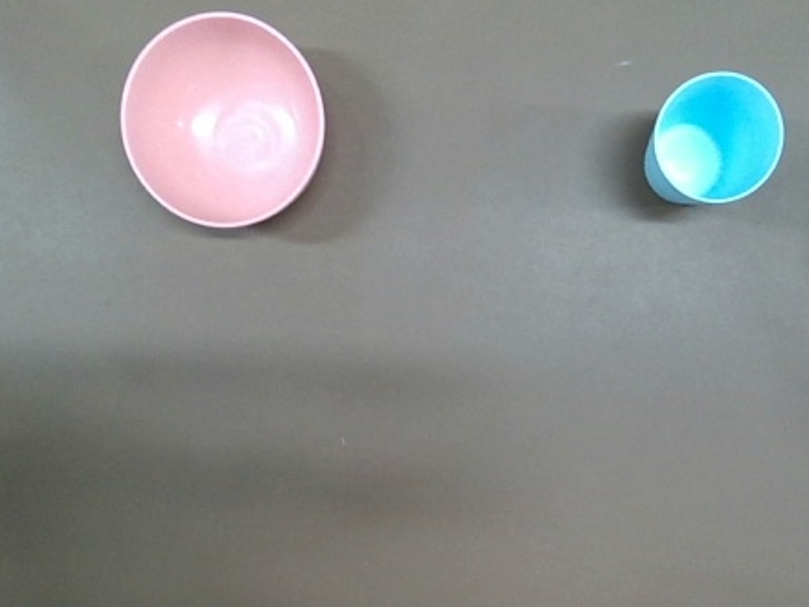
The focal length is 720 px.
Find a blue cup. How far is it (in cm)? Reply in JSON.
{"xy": [715, 146], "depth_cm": 49.5}
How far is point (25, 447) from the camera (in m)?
0.552
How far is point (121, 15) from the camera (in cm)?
50.6
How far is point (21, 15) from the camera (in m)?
0.510
